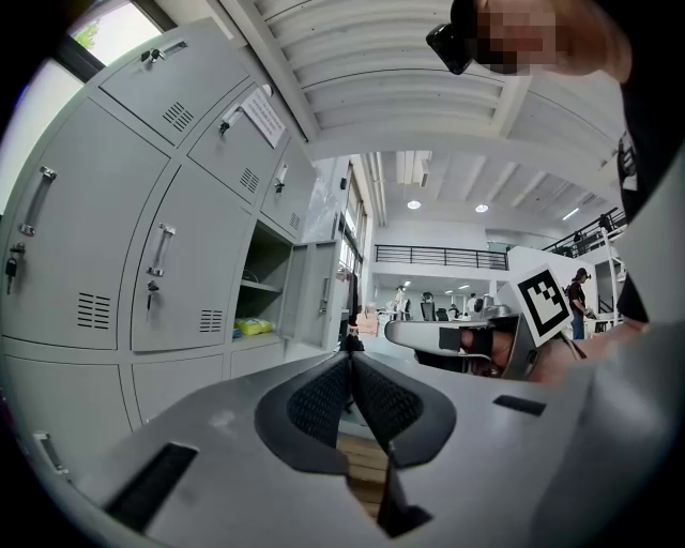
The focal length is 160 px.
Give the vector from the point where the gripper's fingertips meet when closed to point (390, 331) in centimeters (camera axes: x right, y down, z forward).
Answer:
(3.8, 0.6, 4.5)

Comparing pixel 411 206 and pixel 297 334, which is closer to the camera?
pixel 297 334

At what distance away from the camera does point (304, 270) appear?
664mm

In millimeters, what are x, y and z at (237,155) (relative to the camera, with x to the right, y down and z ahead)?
(-327, -357, 371)

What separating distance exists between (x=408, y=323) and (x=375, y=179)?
555.9 cm

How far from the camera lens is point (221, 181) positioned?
1.136 ft

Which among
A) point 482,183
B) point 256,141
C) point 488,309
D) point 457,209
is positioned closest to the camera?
point 488,309

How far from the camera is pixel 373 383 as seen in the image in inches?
3.11

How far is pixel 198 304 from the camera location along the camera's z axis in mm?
321

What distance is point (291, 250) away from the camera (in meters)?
0.722

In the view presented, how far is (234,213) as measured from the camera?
41.0 centimetres

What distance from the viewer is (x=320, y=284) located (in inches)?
23.99

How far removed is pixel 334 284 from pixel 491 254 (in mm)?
7870

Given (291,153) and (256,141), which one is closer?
(256,141)

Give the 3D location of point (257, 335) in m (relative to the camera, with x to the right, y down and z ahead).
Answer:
(-0.358, 0.255, 0.589)

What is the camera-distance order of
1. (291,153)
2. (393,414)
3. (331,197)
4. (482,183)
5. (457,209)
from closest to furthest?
(393,414)
(291,153)
(331,197)
(482,183)
(457,209)

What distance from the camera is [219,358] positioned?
1.215 ft

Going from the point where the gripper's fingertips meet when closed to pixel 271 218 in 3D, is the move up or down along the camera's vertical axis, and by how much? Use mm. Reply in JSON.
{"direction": "up", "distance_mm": 260}

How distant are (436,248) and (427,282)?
139.4 centimetres

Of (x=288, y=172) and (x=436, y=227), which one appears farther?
(x=436, y=227)

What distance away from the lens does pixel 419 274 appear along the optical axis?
598.8 centimetres

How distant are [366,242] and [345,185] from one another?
3.553 meters

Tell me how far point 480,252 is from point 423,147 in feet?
21.083

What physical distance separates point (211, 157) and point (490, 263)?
26.646ft

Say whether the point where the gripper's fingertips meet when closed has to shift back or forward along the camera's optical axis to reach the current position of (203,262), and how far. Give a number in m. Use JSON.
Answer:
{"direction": "forward", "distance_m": 0.224}

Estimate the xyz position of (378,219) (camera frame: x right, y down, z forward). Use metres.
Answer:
(1.403, -2.258, 6.557)

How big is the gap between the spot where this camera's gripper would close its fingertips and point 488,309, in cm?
14.9
